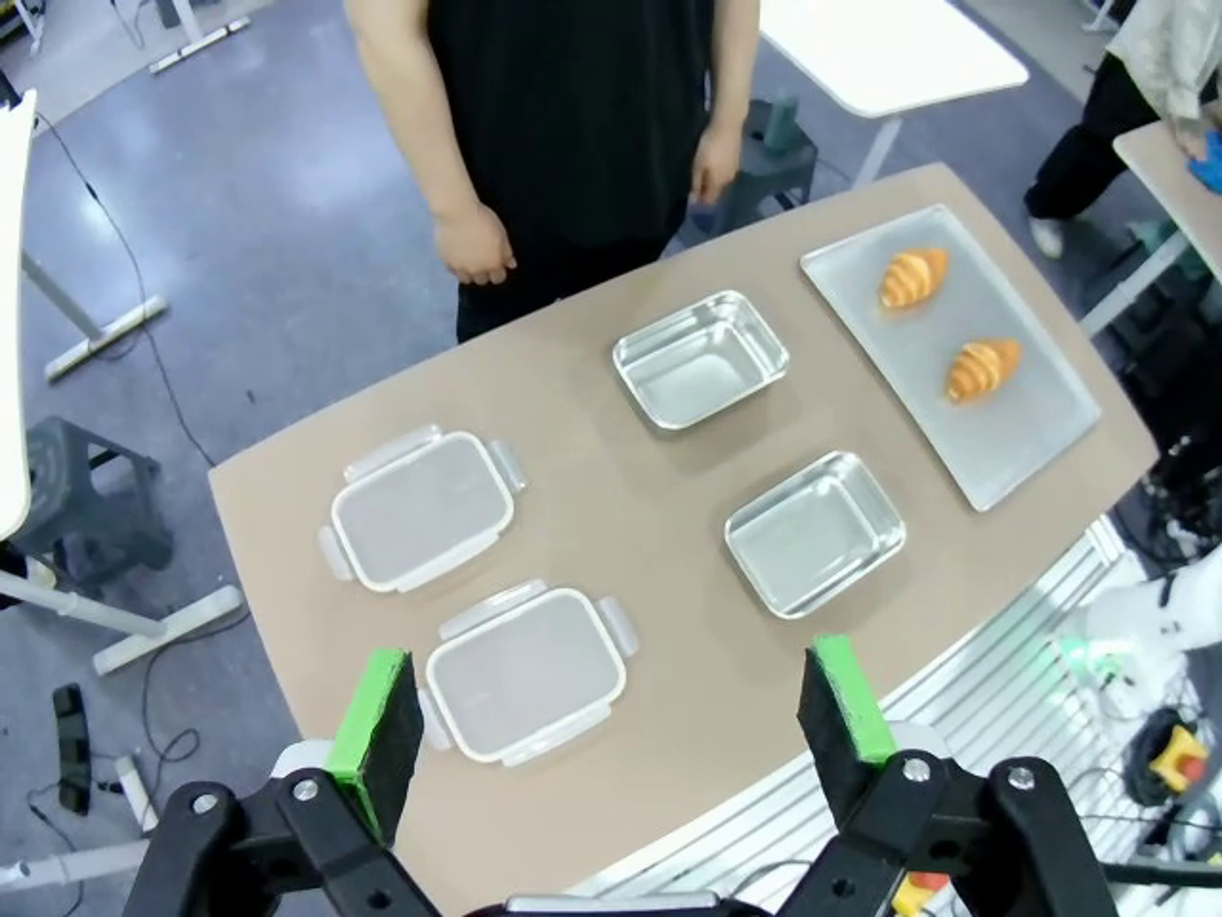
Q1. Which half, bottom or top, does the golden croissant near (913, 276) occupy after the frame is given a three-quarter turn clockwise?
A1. Top.

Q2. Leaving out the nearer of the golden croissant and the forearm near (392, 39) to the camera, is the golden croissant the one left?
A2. Yes.

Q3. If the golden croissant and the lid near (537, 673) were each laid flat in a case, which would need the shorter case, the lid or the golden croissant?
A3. The golden croissant.

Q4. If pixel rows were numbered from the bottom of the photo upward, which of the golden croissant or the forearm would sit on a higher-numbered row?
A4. The forearm.

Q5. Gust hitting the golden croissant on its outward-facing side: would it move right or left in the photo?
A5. Left.

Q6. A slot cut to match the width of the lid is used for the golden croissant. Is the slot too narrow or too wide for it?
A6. Too wide.

